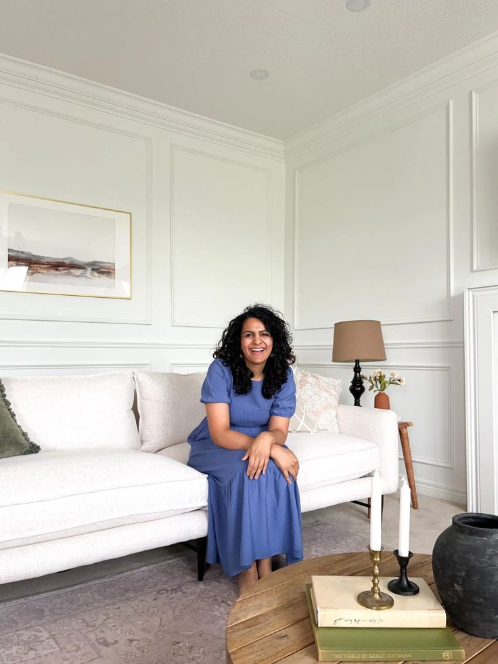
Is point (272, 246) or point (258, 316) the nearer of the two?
point (258, 316)

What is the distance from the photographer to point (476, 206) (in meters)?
3.21

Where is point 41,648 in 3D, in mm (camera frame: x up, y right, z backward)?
(-986, -647, -1625)

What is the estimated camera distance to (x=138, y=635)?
1.69m

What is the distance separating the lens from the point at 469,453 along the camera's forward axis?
119 inches

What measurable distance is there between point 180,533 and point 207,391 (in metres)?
0.58

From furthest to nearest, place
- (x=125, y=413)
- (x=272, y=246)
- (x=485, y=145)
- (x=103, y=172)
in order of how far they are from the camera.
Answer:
1. (x=272, y=246)
2. (x=103, y=172)
3. (x=485, y=145)
4. (x=125, y=413)

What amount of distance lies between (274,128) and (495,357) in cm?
268

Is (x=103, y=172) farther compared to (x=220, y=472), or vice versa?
(x=103, y=172)

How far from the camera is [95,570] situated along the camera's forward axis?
222cm

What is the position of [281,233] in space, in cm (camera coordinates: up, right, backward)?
(91, 30, -479)

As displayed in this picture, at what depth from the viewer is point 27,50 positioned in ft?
10.8

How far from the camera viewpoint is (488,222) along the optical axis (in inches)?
124

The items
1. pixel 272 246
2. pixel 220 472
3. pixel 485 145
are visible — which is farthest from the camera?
pixel 272 246

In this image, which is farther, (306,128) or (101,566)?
(306,128)

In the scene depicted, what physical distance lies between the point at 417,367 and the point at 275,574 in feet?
8.05

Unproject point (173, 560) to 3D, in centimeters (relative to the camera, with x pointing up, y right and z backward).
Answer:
(-102, -34, -232)

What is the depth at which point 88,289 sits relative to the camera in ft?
12.1

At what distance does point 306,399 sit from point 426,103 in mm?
2199

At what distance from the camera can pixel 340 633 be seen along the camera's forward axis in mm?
1036

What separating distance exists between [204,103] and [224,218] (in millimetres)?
920

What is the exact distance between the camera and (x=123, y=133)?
3891mm

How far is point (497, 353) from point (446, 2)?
76.8 inches
